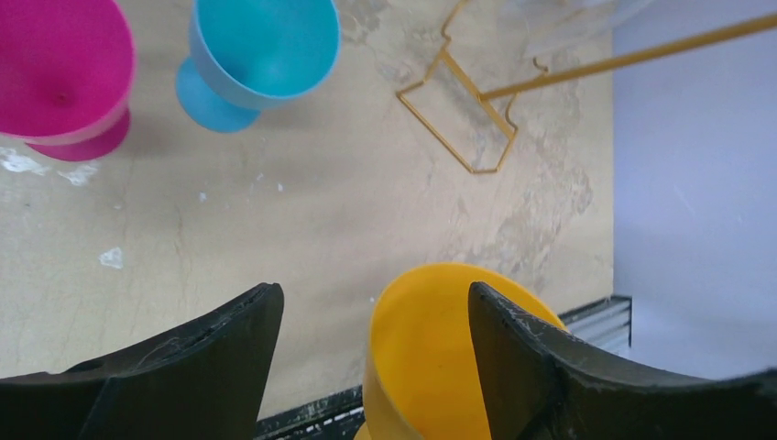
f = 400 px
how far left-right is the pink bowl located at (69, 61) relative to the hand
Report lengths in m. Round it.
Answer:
0.19 to the left
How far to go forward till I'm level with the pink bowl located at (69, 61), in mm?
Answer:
152
